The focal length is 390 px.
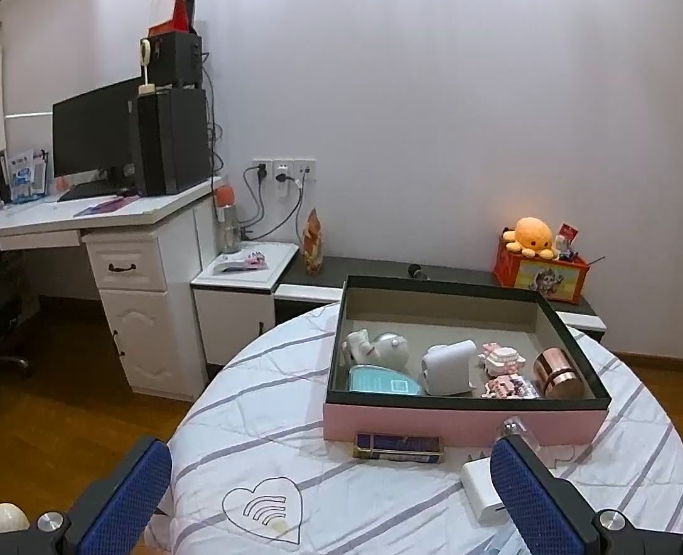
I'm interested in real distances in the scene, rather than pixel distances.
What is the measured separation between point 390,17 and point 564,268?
1.09m

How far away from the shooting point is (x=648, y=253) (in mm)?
1344

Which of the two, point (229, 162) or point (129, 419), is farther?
point (229, 162)

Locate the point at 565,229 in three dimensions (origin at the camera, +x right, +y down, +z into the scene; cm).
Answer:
(89.5, -21.7, 135.9)

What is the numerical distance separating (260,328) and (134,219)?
1.844ft

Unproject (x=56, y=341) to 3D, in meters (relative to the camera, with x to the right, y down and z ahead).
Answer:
(-1.501, 0.287, 1.620)

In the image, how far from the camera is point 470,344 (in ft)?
1.22

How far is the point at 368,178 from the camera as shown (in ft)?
4.69

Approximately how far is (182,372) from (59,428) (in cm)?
58.3

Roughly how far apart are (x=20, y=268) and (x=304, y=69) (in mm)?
1992

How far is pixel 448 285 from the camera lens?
0.51 metres

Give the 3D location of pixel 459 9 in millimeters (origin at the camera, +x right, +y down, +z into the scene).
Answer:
(434, -995, 1121)

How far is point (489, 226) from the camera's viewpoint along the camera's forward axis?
1.43 metres

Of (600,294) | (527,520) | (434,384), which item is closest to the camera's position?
(527,520)

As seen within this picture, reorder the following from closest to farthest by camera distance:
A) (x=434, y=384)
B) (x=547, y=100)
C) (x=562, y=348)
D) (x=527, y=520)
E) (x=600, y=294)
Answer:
(x=527, y=520)
(x=434, y=384)
(x=562, y=348)
(x=547, y=100)
(x=600, y=294)

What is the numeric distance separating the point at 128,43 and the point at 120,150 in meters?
0.54

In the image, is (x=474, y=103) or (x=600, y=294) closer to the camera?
(x=474, y=103)

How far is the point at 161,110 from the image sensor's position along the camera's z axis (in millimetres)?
1079

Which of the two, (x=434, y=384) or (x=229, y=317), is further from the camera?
(x=229, y=317)

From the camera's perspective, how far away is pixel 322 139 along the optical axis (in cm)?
138.9

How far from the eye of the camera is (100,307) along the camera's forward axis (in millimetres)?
1887

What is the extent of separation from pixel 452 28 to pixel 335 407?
1392mm

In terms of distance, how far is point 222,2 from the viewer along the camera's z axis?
46.90 inches
